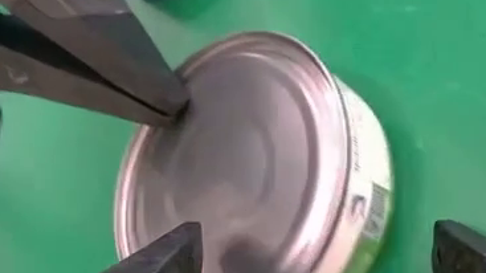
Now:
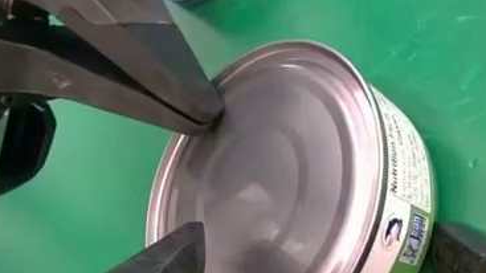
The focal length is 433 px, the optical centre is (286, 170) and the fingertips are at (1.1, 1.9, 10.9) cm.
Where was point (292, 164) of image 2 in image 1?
[259, 152]
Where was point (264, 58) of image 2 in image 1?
[227, 48]
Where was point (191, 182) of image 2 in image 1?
[156, 176]
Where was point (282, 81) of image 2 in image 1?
[246, 70]
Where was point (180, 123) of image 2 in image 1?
[146, 115]
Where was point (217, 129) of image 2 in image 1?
[182, 120]
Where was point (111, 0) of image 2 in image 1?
out of view
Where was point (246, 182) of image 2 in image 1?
[214, 173]
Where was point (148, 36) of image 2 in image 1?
[108, 27]
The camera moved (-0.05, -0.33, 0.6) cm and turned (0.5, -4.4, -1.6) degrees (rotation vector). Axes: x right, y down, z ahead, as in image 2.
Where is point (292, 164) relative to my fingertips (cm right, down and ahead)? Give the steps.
Match in image 1: (259, 152)
Lens distortion: small
Corrected for the turn = (259, 152) rotated by (-0.5, 4.4, 1.6) degrees = (293, 156)
Disparity in y = 156 - 164 = -8 px, too small to triangulate
Estimated depth ≈ 11.3 cm
Right of the camera = (x - centre x) * depth / focal length = (292 - 286) * 11.3 / 433 = 0.2 cm
Down from the camera = (y - centre y) * depth / focal length = (164 - 170) * 11.3 / 433 = -0.2 cm
From the fingertips = (right, down, depth) - fingertips = (0.2, -0.2, 11.3) - (1.1, 1.9, 10.9) = (-0.9, -2.1, 0.4) cm
Between the fingers? maybe
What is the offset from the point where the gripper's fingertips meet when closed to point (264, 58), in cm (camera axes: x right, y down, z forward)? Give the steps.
Match in image 1: (227, 48)
Lens distortion: small
Corrected for the turn = (227, 48) rotated by (-0.5, 4.4, 1.6) degrees = (264, 52)
Disparity in y = 52 - 58 = -6 px, too small to triangulate
Estimated depth ≈ 13.2 cm
Right of the camera = (x - centre x) * depth / focal length = (264 - 286) * 13.2 / 433 = -0.7 cm
Down from the camera = (y - centre y) * depth / focal length = (58 - 170) * 13.2 / 433 = -3.4 cm
From the fingertips = (right, down, depth) - fingertips = (-0.7, -3.4, 13.2) - (1.1, 1.9, 10.9) = (-1.8, -5.3, 2.3) cm
Between the fingers? no
